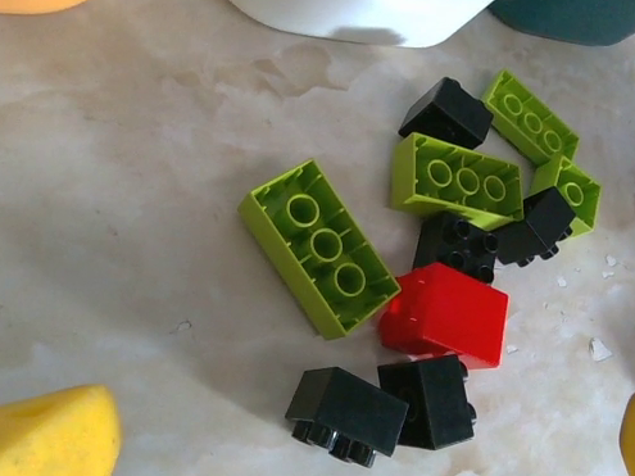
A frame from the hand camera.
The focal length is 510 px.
(1) State whether the long lime brick at pixel <295, 214> lies to the right or left of the red lego at pixel <444, 311> as seen in the image.
Solution: Left
(2) Which direction in the image, down or up, should the red lego at pixel <444, 311> be moved toward the long lime brick at pixel <295, 214>?
Solution: Up
